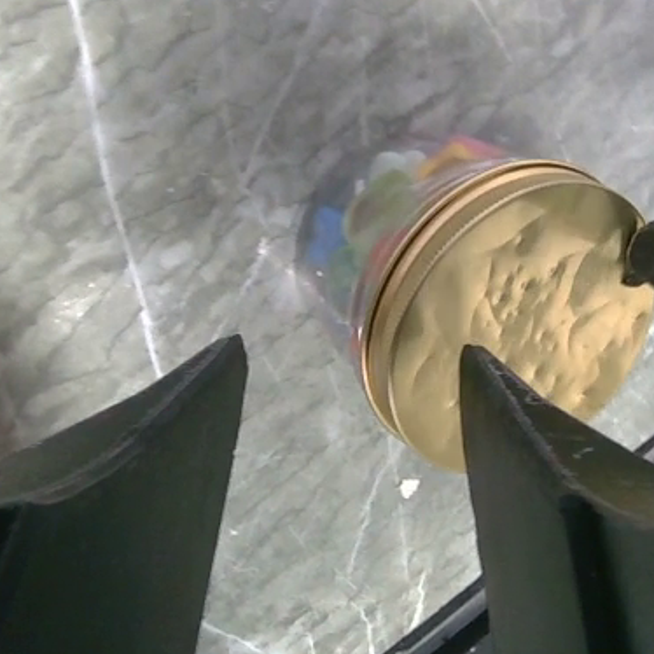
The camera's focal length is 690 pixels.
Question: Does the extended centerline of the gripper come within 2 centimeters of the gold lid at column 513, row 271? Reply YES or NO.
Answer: NO.

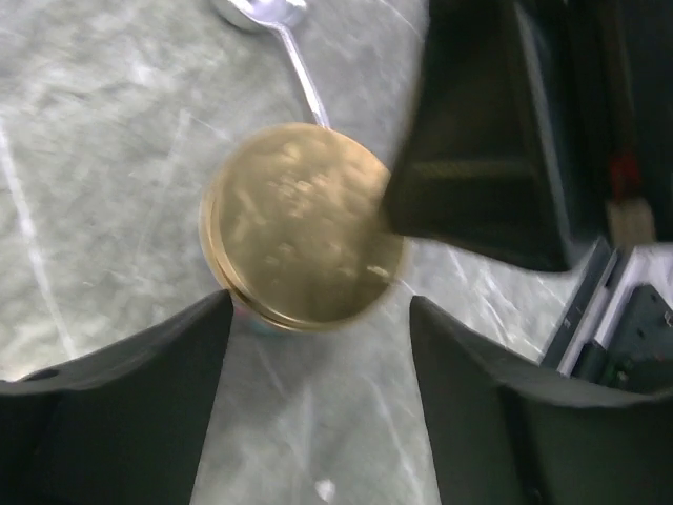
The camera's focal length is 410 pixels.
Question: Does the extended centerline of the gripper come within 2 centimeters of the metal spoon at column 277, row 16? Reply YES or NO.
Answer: NO.

